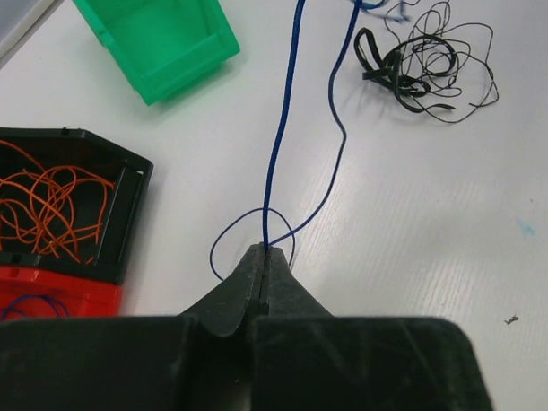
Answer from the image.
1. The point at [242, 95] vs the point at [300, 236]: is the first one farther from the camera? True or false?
true
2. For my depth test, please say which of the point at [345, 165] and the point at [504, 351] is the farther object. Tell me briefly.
The more distant is the point at [345, 165].
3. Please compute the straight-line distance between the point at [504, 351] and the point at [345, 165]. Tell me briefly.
About 209 millimeters.
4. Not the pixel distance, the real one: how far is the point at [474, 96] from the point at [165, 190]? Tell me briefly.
Around 339 millimeters, point to point.
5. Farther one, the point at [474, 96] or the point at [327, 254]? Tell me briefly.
The point at [474, 96], it's more distant.
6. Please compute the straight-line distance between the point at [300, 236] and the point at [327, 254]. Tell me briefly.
~30 millimeters
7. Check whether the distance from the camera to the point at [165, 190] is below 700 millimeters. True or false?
true
